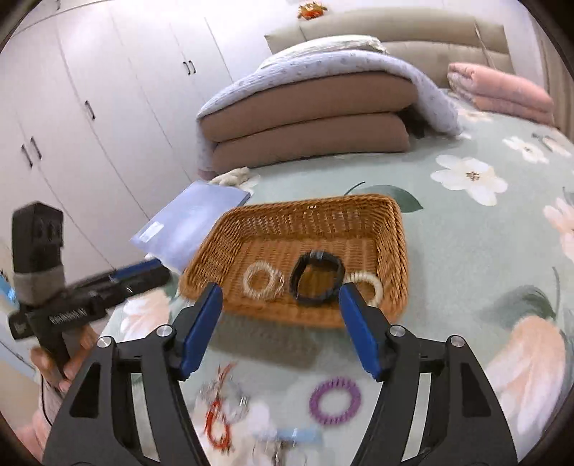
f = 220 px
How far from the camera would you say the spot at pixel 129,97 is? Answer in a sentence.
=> The distance from the camera to the spot at pixel 129,97 is 905 millimetres.
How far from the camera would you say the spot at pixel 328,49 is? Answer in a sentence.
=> The distance from the camera to the spot at pixel 328,49 is 798 millimetres.
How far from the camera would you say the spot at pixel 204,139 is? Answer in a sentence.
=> The distance from the camera to the spot at pixel 204,139 is 672 millimetres.
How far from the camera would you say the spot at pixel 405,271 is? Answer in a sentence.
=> The distance from the camera to the spot at pixel 405,271 is 192 millimetres.
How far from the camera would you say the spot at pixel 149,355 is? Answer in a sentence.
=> The distance from the camera to the spot at pixel 149,355 is 62 millimetres.
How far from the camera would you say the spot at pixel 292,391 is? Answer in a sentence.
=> The distance from the camera to the spot at pixel 292,391 is 195 millimetres.
